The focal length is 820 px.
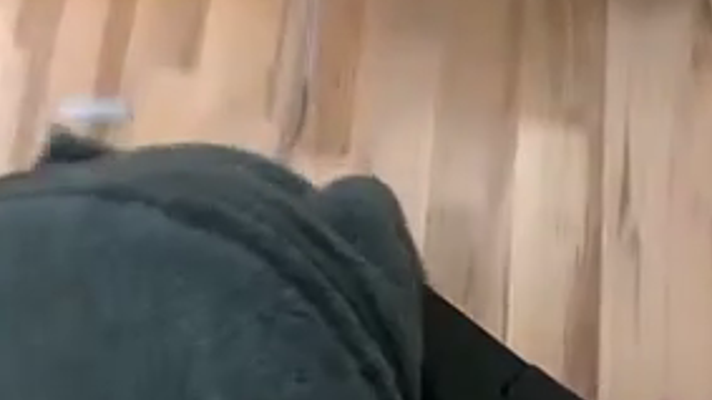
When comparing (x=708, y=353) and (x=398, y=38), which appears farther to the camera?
(x=398, y=38)

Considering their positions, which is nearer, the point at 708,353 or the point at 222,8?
the point at 708,353

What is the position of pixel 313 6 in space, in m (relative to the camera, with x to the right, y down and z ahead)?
(-0.025, -0.112, 0.466)

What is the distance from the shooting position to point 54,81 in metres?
0.459

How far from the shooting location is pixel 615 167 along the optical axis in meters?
0.432

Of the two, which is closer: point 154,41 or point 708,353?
point 708,353

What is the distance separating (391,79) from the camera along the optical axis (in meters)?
0.451

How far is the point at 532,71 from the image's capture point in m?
0.449

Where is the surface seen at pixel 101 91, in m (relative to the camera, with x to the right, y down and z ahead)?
(-0.146, -0.062, 0.456)

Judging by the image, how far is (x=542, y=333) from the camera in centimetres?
41.0

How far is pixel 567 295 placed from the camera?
415mm

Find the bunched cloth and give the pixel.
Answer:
[119, 333]

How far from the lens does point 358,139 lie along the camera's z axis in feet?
1.450

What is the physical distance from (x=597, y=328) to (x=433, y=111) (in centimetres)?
13.8

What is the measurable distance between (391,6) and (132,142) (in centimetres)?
16.6

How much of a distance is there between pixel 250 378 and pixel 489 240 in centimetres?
36.4

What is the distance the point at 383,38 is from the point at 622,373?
21.4cm

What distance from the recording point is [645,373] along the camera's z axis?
1.322 feet
